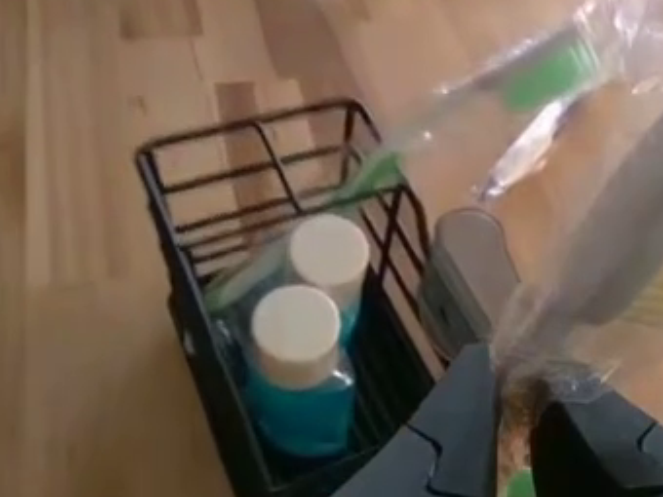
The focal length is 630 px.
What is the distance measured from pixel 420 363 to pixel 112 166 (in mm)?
175

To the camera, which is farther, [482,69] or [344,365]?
[482,69]

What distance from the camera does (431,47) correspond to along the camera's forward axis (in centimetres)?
39.2

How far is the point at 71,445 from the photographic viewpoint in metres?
0.253

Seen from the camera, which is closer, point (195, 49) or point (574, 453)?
point (574, 453)

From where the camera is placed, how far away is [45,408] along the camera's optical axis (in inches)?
10.26

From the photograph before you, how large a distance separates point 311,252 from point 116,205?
0.531ft

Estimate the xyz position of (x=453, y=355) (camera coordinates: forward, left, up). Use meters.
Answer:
(0.195, -0.039, -0.034)

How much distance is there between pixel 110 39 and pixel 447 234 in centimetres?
25.8

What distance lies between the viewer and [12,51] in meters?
0.364

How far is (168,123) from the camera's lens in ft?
1.129

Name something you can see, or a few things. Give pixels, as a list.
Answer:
- wrapped toothbrush (650,211)

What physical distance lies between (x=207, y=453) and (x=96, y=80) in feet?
0.683

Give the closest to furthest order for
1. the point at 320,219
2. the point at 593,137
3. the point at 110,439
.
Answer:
the point at 320,219 < the point at 110,439 < the point at 593,137

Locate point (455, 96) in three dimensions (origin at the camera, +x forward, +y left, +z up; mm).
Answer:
(369, -74, 90)

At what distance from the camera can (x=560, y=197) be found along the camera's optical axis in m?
0.330

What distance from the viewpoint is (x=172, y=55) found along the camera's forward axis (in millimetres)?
371

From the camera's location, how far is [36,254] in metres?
0.298
